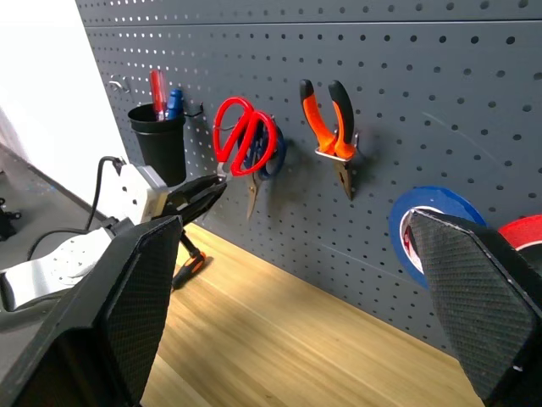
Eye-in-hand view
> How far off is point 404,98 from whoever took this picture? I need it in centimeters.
approximately 32.5 cm
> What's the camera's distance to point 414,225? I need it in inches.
approximately 4.0 in
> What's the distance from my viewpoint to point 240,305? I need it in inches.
approximately 20.9 in
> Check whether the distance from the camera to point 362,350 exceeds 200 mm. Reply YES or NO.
YES
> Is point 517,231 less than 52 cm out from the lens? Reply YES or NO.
YES
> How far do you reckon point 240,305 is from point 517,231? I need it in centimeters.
approximately 38.2 cm
